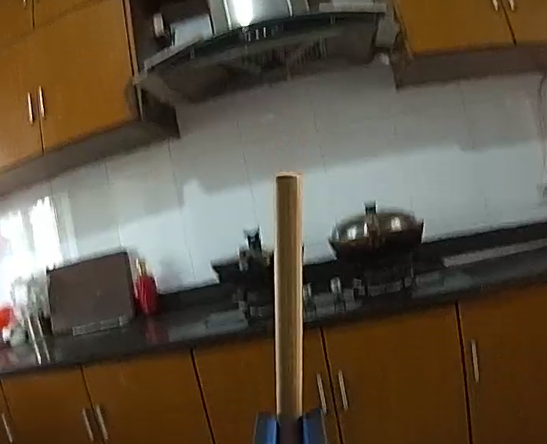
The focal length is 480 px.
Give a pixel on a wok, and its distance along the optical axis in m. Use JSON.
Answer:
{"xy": [375, 231], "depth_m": 1.406}

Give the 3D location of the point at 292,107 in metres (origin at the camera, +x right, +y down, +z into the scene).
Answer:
(0.070, -0.446, 1.836)

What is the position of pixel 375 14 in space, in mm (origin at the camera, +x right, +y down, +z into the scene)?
(301, -646, 1371)

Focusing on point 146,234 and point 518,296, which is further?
point 146,234

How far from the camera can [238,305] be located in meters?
1.59

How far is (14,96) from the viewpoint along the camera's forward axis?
162.0 centimetres

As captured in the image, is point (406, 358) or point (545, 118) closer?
point (406, 358)

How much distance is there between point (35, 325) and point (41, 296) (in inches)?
5.04

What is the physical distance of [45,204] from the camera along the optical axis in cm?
199.8

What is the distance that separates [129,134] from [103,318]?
732mm

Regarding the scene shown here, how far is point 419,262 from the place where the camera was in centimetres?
166.8

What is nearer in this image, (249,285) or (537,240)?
(249,285)

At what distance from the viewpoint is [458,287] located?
3.929 ft

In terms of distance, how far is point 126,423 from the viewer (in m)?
1.31

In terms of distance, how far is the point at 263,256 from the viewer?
1401 mm

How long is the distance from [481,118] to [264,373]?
4.108 ft

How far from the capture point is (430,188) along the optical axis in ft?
5.73

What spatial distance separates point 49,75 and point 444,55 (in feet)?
4.46
